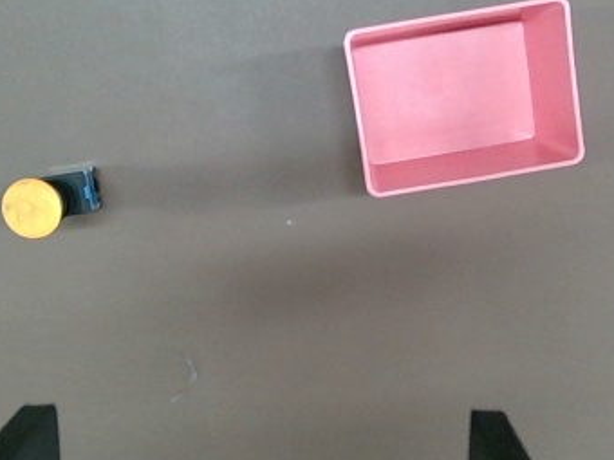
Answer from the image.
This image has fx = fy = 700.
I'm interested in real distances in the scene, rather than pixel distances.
Q1. Tell me how far it is between pixel (201, 141) and pixel (316, 444).
A1. approx. 26.0 centimeters

Q2. Give a pixel on a yellow button, and its distance along the optical axis in centimetres.
A2. (44, 204), 44.4 centimeters

Q3. Where in the image can you see the pink box?
A3. (558, 80)

